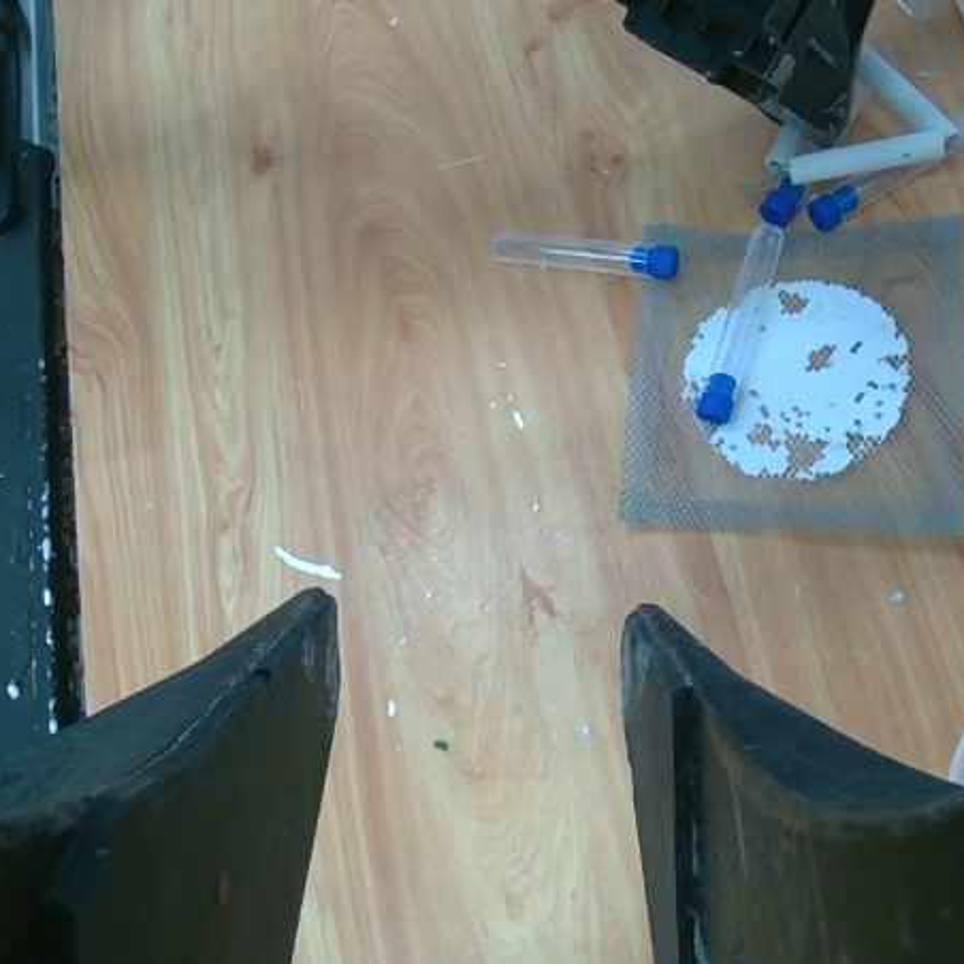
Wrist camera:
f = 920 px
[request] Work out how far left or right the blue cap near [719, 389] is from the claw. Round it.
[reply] right 3 inches
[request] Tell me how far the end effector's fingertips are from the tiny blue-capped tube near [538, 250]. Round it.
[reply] 11 inches
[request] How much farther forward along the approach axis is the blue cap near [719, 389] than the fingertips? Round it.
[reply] 7 inches
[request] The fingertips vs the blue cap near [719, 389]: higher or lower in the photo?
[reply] lower
